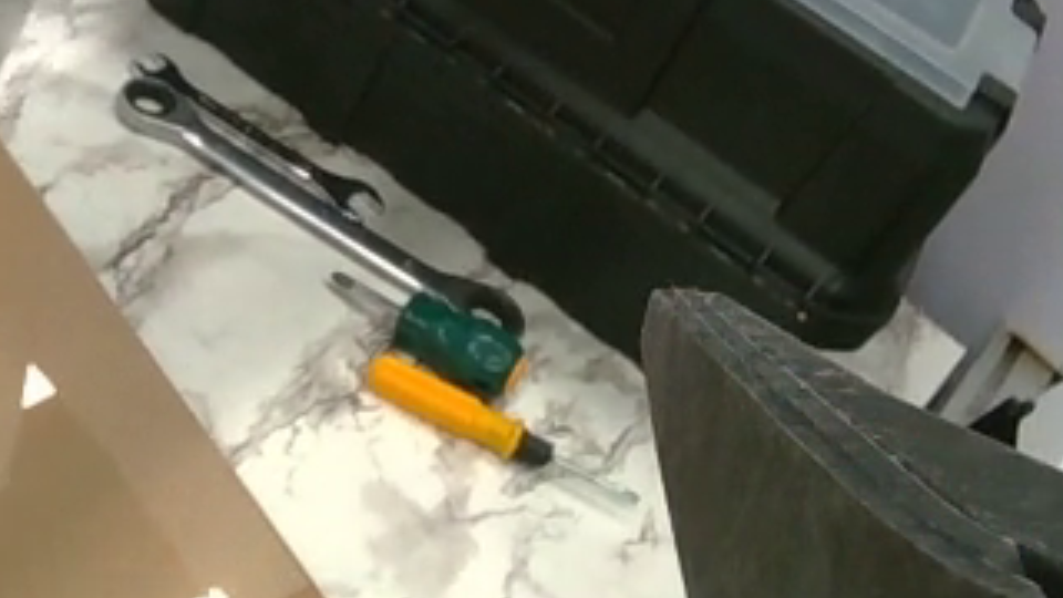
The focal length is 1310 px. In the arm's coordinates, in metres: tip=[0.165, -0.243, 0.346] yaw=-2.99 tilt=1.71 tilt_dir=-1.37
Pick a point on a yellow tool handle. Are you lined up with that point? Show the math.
Yellow tool handle: at (396, 380)
Spot straight below the gripper: below the image
Error right in the image ~ 0.143 m
Error up in the image ~ 0.269 m
Image right, in the arm's axes = (cos(yaw), sin(yaw)) = (cos(-2.99), sin(-2.99)) = (-0.989, -0.151)
Image up, in the arm's axes = (-sin(yaw), cos(yaw)) = (0.151, -0.989)
Move = error right * image right + error up * image up = 0.143 * (-0.989, -0.151) + 0.269 * (0.151, -0.989) = (-0.101, -0.288) m
Target = tip + move = (0.165, -0.243) + (-0.101, -0.288) = (0.064, -0.531) m
Distance to move = sqrt((-0.101)**2 + (-0.288)**2) = 0.305 m
Lined up (within 0.02 m)? 0.305 >= 0.02, so no
